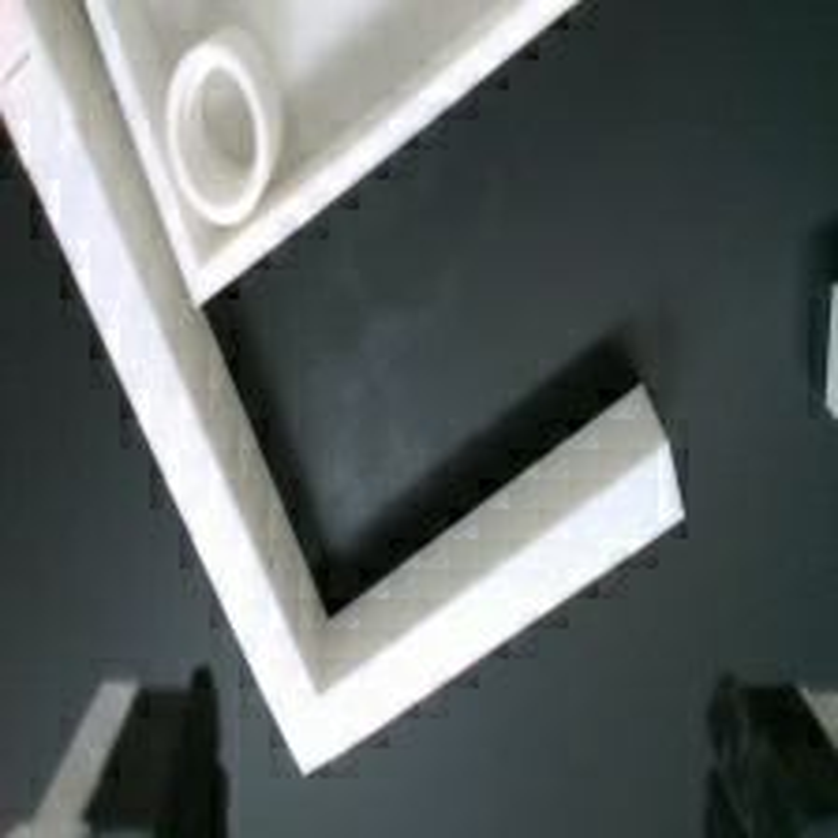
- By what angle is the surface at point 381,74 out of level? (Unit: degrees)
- 2 degrees
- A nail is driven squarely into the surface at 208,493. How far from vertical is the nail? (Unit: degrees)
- 4 degrees
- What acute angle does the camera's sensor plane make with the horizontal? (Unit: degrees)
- 27 degrees
